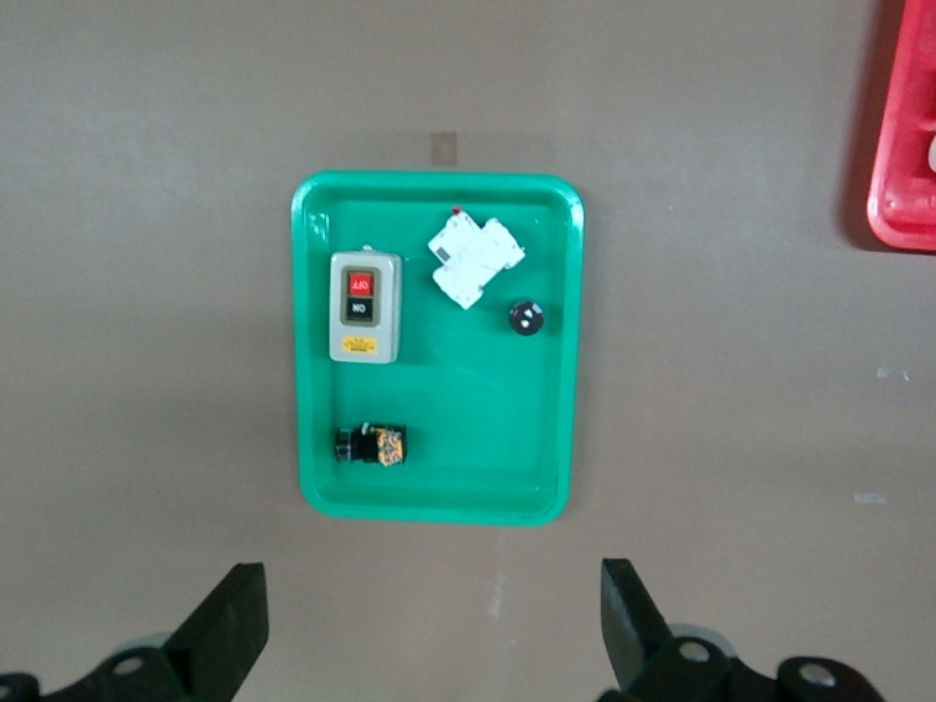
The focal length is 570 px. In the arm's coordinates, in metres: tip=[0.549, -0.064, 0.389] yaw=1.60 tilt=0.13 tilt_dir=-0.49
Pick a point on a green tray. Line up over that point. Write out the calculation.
Green tray: at (483, 394)
Where the gripper would land: (487, 340)
Offset right in the image ~ -0.006 m
Offset up in the image ~ -0.053 m
Image right, in the arm's axes = (cos(yaw), sin(yaw)) = (cos(1.60), sin(1.60)) = (-0.029, 1.000)
Image up, in the arm's axes = (-sin(yaw), cos(yaw)) = (-1.000, -0.029)
Move = offset right * image right + offset up * image up = -0.006 * (-0.029, 1.000) + (-0.053) * (-1.000, -0.029) = (0.053, -0.004) m
New position = tip + move = (0.549, -0.064) + (0.053, -0.004) = (0.602, -0.068) m
Distance to move = sqrt(0.053**2 + (-0.004)**2) = 0.053 m
Lined up before moving (within 0.02 m)? 0.053 >= 0.02, so no
